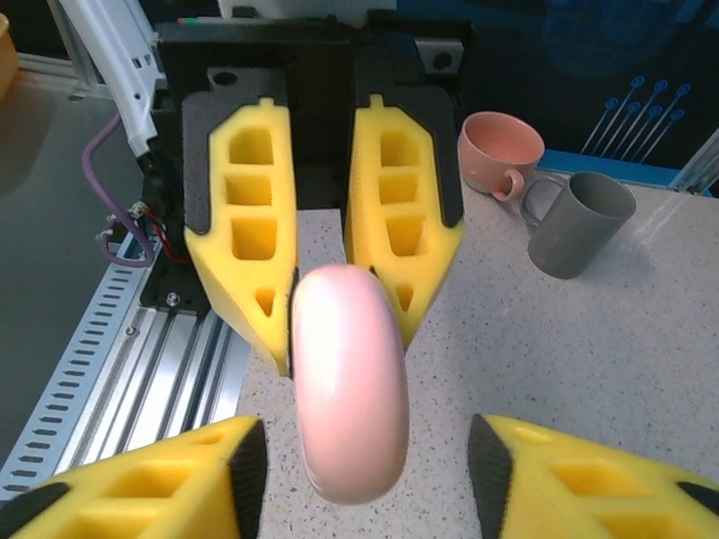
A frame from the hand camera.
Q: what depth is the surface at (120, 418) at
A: About 38.9 centimeters.
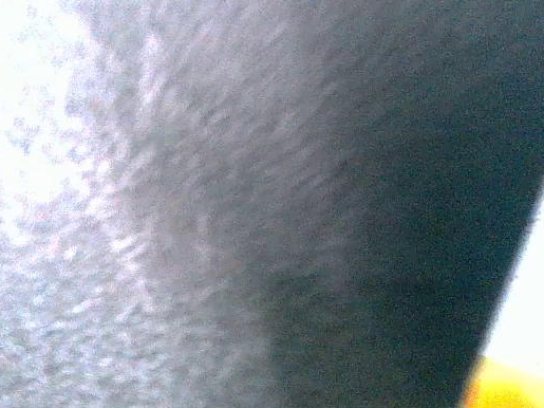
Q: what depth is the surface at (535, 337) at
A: About 26.6 centimeters.
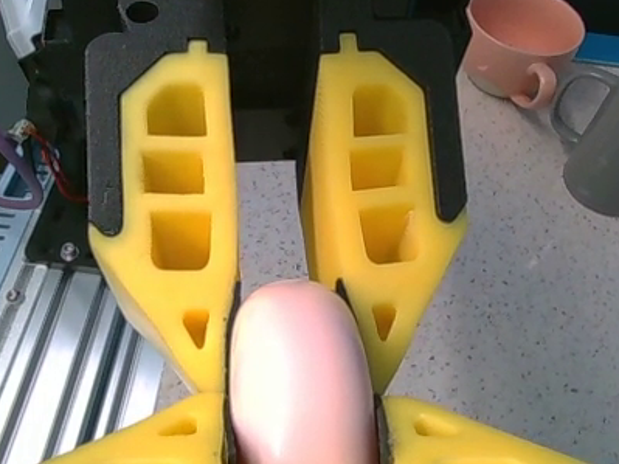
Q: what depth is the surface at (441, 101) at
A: About 12.1 centimeters.
